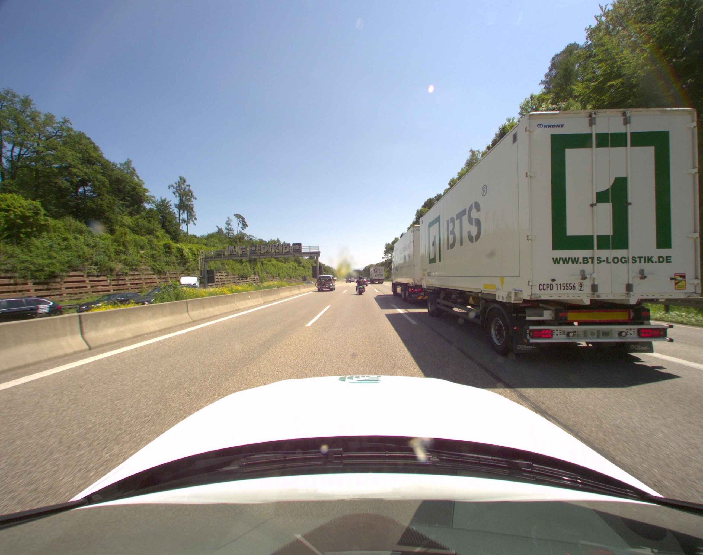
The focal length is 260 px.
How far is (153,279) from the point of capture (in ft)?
123

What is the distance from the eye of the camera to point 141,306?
7461mm

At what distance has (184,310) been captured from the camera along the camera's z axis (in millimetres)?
9211

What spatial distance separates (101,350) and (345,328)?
5.68m

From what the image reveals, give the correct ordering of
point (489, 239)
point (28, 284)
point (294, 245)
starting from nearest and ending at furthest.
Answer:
point (489, 239)
point (28, 284)
point (294, 245)

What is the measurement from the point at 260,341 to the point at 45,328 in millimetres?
3980

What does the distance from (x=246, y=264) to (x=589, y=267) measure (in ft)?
240

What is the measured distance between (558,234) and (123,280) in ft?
142

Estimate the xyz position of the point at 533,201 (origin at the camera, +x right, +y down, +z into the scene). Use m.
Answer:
(2.65, -1.10, 3.94)

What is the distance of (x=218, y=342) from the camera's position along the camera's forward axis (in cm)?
629

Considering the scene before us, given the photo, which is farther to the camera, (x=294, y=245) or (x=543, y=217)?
(x=294, y=245)

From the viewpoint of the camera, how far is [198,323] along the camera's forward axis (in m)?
9.23

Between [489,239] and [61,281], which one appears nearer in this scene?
[489,239]

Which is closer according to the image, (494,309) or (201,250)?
(494,309)

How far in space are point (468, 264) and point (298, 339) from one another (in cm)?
455

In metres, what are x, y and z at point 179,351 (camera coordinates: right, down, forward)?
(-3.76, 1.59, 5.60)

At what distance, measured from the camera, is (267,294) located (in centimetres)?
1739

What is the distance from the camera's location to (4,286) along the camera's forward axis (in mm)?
21884

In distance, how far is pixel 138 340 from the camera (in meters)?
6.71

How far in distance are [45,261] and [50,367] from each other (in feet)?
102

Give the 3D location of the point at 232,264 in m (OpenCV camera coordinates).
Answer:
(-29.11, -2.59, 61.74)

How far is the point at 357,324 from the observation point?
8407 millimetres

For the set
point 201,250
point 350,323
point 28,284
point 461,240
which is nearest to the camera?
point 461,240
